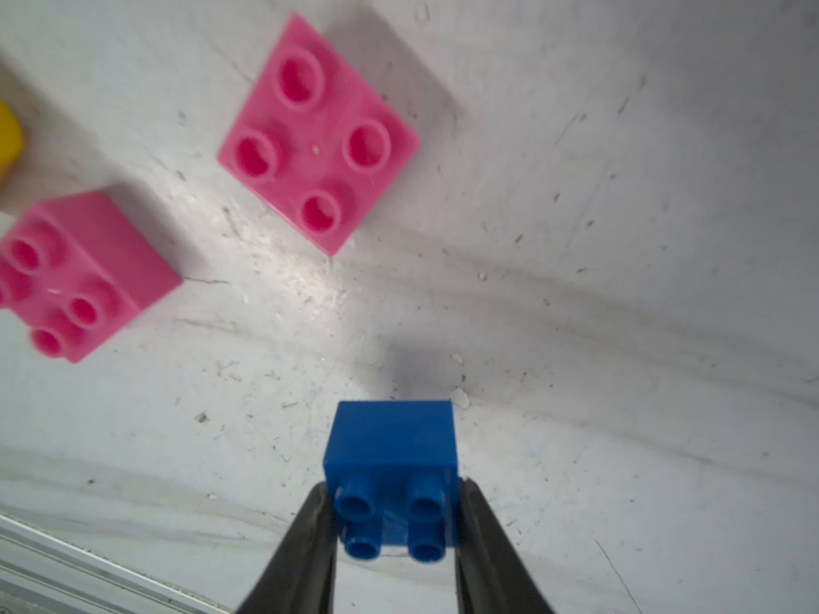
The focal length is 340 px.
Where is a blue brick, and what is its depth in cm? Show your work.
Pixel: (392, 459)
Edge pixels: (327, 482), (458, 481)
Apparent size = sqrt((458 - 327)^2 + (482 - 481)^2) = 131 px
Real size ≈ 3.1 cm
Distance from the camera = focal length * real size / apparent size = 340 * 3.1 / 131 = 8.0 cm
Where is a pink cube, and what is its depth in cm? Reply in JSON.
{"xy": [71, 269], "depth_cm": 8.4}
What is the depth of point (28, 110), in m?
0.087
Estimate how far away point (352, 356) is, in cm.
11.4
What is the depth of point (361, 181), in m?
0.072
